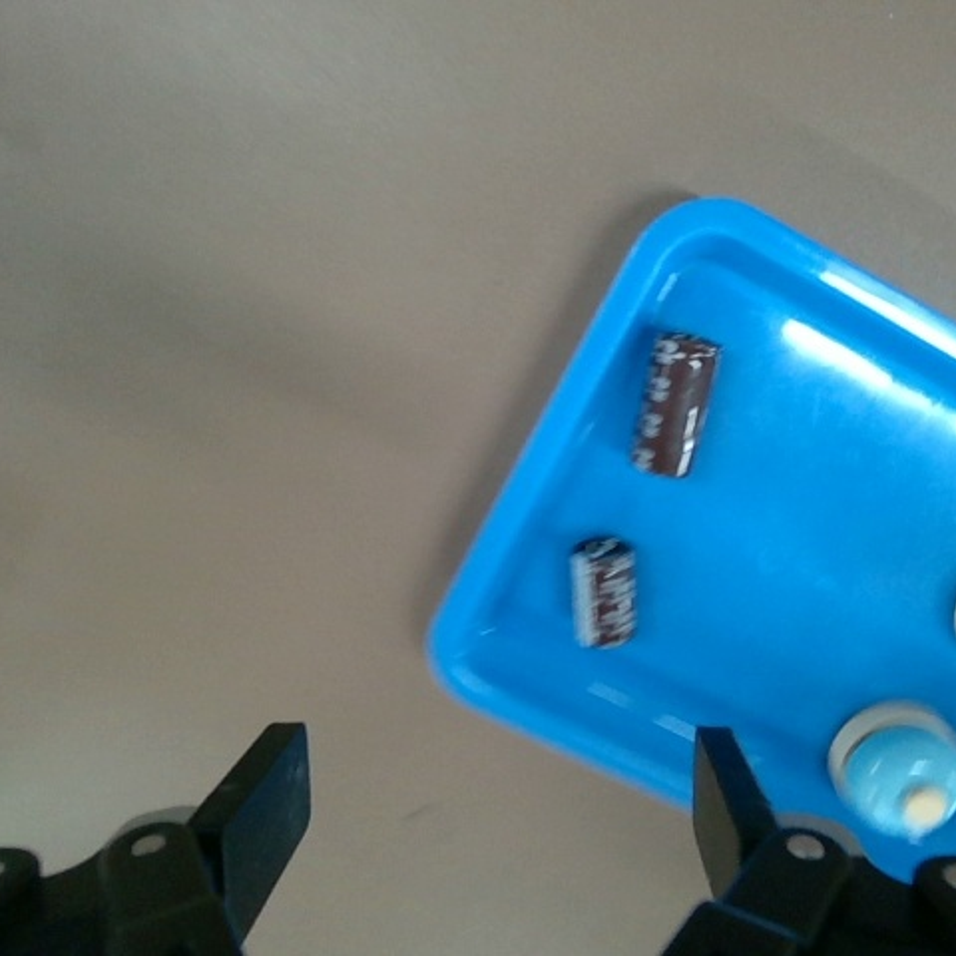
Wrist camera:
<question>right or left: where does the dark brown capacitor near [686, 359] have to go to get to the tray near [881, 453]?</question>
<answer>right</answer>
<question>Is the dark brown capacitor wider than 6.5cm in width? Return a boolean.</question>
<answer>False</answer>
